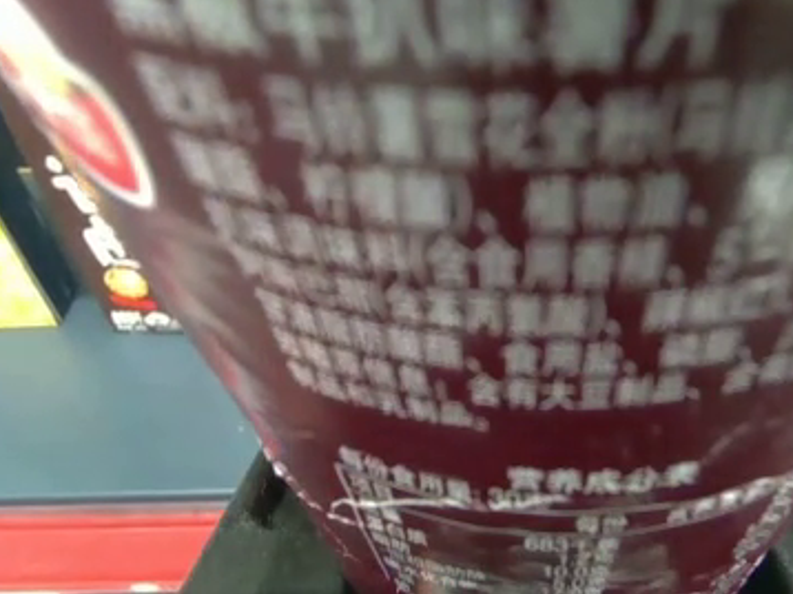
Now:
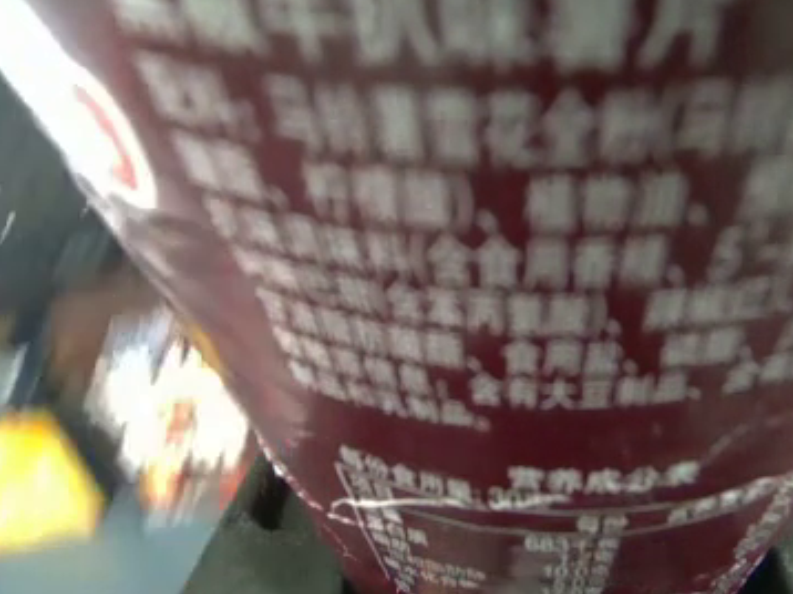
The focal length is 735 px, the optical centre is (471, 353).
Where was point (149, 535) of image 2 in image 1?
[108, 354]
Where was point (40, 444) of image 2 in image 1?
out of view
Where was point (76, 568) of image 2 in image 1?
[23, 379]
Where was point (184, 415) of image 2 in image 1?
hidden
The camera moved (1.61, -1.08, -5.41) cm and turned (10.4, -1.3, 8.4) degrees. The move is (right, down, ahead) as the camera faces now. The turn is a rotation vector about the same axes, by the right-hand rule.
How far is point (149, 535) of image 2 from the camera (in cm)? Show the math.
Match in image 1: (108, 354)
Lens distortion: small
Without the rotation = (108, 354) rotated by (-10.4, 1.3, -8.4) degrees = (134, 541)
Disparity in x = 134 - 149 = -15 px
Pixels from centre = 134 - 471 = -337 px
Depth = (focal length × move right - pixels from centre × move ahead) / disparity = (735 × 1.61 - (-337) × (-5.41)) / (-15) = (1183.35 - 1823.17) / (-15) = -639.82 / (-15) = 42.7 cm
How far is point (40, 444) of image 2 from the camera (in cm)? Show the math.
Match in image 1: out of view, so can't triangulate
Depth ≈ 39.7 cm
